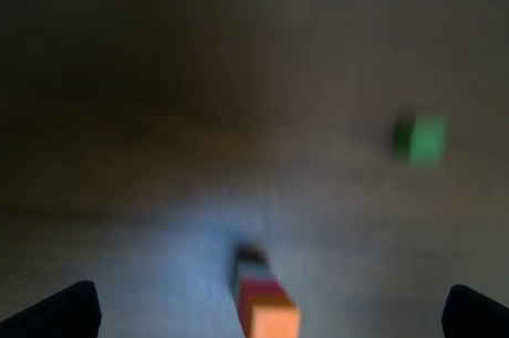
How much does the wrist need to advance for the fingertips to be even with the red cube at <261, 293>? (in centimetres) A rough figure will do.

10

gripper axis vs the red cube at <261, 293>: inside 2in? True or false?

False.

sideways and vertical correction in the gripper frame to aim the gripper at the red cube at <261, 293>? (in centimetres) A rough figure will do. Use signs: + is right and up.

[-1, -9]

